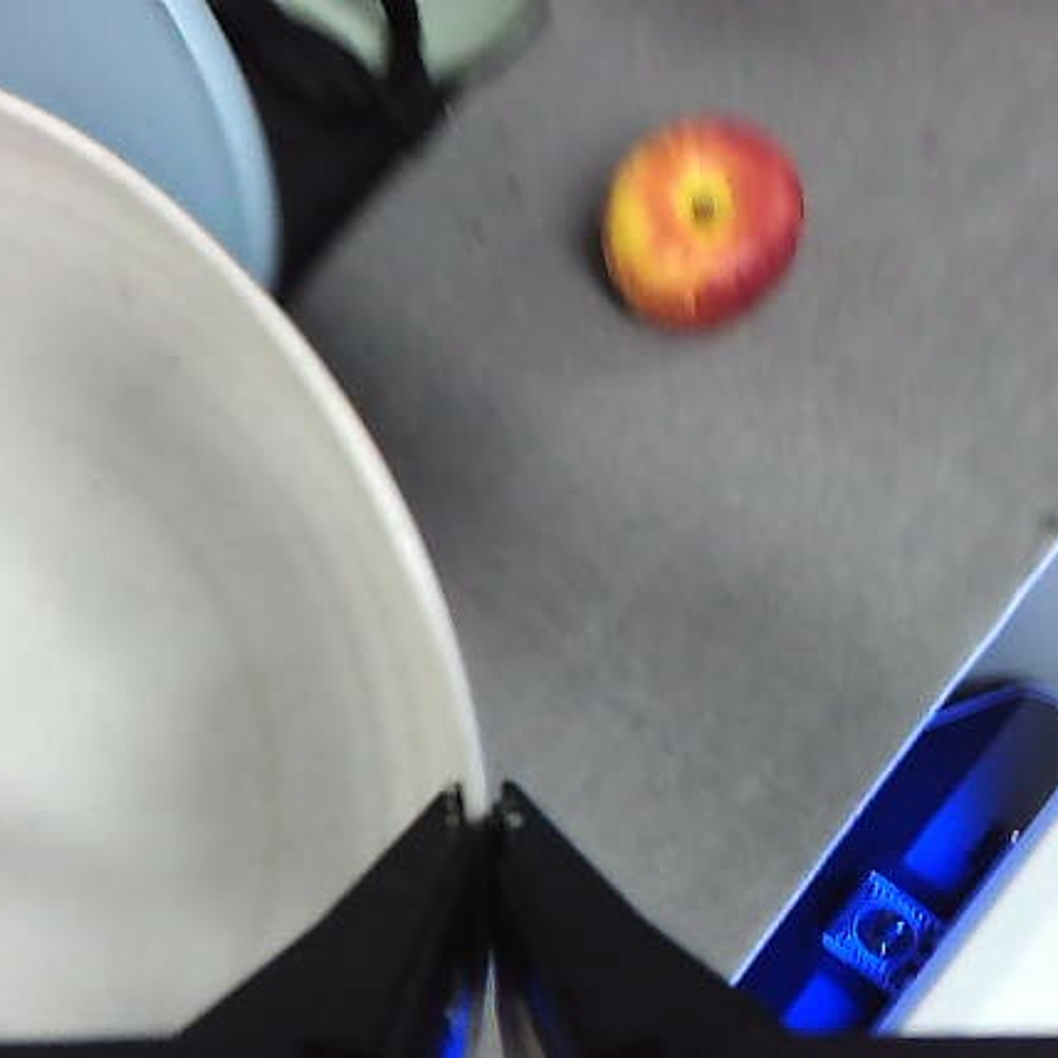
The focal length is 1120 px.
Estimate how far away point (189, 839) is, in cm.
17.3
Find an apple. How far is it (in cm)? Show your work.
Pixel: (705, 191)
Edge pixels: (703, 117), (703, 327)
Span in pixels = 327 - 117 = 210 px
Real span ≈ 7.3 cm
Depth = focal length × real span / span in pixels = 1120 × 7.3 / 210 = 38.9 cm
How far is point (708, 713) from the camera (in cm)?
40.9
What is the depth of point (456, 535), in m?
0.438
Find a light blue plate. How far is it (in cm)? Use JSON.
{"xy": [134, 72], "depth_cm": 38.7}
